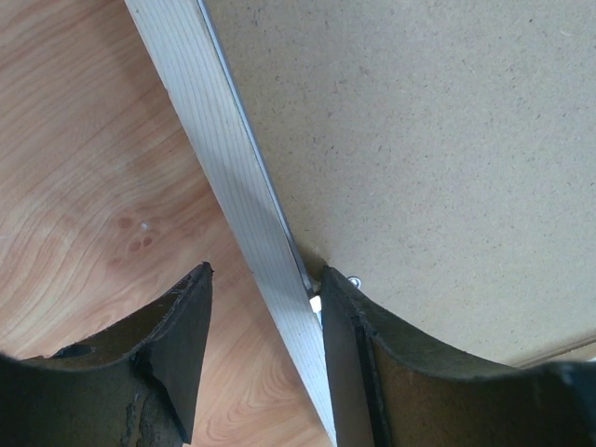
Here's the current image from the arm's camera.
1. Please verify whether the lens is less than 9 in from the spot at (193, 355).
Yes.
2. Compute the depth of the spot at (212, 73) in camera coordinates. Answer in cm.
Looks like 11.1 cm.
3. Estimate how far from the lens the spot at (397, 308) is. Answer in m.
The camera is 0.178 m from the spot at (397, 308).
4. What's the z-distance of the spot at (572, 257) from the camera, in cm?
I'd say 18.4 cm.
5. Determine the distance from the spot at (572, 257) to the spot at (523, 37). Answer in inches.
I get 4.0 in.
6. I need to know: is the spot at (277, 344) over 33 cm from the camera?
No.
